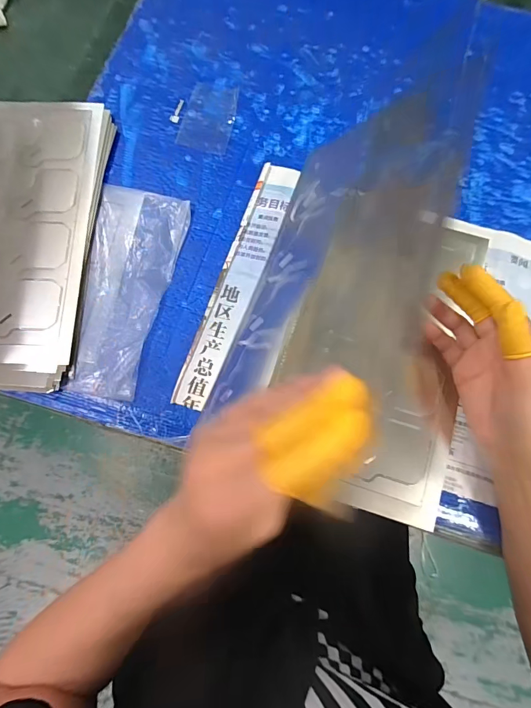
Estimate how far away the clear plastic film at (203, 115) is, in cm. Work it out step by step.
Opposite edges: (218, 85), (199, 151)
Real size ≈ 7.8 cm
Apparent size = sqrt((218 - 199)^2 + (151 - 85)^2) = 69 px
Focal length ≈ 360 px
Depth = focal length * real size / apparent size = 360 * 7.8 / 69 = 40.7 cm
